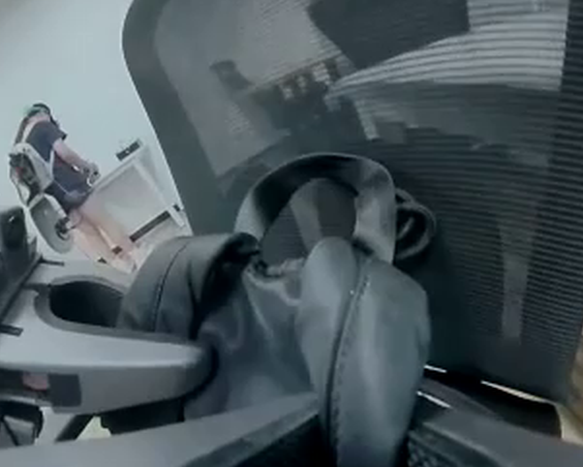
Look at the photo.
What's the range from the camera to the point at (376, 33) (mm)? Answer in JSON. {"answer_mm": 173}
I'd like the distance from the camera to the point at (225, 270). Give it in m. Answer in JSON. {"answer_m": 0.146}
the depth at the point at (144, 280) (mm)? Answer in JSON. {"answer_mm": 154}
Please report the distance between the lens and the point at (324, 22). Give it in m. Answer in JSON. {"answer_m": 0.191}
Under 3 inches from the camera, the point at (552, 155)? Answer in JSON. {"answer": false}
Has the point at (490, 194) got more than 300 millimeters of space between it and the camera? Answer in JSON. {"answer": false}
